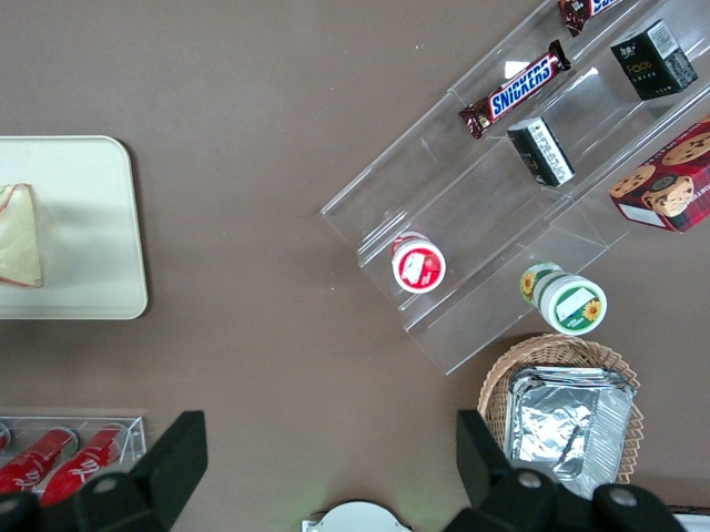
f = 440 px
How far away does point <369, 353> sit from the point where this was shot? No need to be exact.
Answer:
26 inches.
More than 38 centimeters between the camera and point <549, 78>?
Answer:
Yes.
